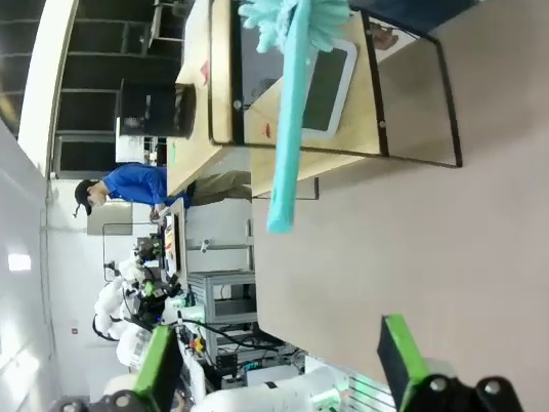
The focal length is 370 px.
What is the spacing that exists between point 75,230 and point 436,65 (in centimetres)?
636.5

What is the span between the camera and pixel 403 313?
1.907 ft

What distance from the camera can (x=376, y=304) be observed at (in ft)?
2.118

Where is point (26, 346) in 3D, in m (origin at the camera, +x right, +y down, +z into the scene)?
(-3.093, 1.724, 3.616)

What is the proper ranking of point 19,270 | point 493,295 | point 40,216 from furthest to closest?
point 40,216, point 19,270, point 493,295

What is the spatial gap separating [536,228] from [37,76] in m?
7.009

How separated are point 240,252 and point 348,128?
11.018 ft

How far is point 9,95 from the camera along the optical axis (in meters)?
4.968

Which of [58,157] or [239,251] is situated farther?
[58,157]

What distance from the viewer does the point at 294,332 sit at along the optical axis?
93.3cm

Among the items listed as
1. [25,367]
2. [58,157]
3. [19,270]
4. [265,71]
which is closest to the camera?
[265,71]

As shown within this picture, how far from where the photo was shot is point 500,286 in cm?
41.5

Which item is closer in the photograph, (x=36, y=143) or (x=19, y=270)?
(x=19, y=270)

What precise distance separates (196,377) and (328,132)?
237.0 cm

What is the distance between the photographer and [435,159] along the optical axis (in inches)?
20.68

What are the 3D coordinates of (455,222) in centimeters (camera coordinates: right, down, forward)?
(26.3, 2.2, 49.2)

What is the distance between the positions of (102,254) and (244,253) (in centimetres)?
333.9

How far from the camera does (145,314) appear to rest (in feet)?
3.186

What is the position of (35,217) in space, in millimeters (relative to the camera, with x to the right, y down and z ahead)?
(-3658, 137, 4824)

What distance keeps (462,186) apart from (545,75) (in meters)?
0.200

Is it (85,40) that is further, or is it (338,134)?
(85,40)

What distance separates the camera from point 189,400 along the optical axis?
247.1 cm

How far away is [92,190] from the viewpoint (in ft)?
8.477
